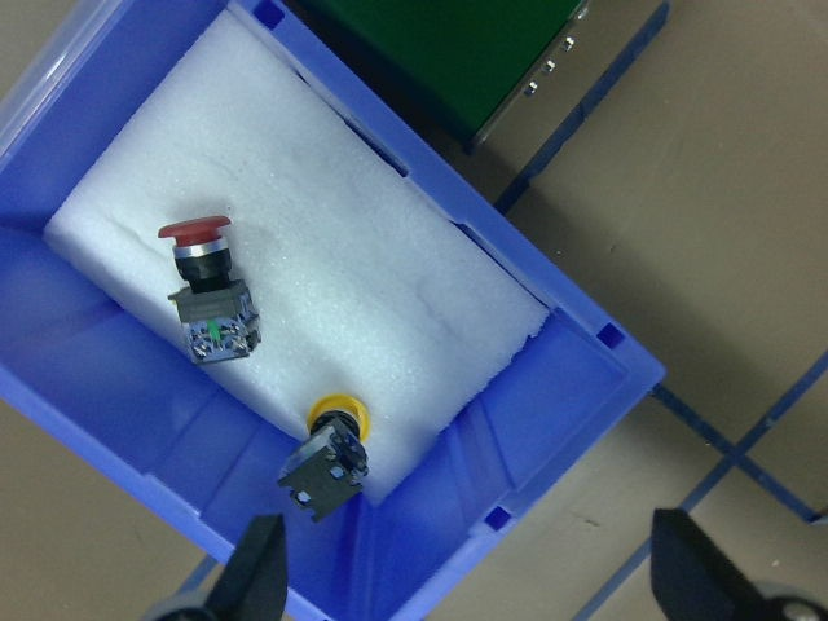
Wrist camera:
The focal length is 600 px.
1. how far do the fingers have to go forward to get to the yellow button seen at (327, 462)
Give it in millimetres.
134 mm
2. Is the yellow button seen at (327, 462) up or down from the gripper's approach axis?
Down
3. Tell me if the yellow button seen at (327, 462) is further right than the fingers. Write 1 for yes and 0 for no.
0
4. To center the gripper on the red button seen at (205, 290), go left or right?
Left
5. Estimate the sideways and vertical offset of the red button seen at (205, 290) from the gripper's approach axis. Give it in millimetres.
Left by 131 mm, up by 50 mm
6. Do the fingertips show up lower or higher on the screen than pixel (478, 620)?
Higher
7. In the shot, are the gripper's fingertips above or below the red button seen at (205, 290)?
Below
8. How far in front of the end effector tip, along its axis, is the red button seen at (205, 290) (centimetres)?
17.7 cm
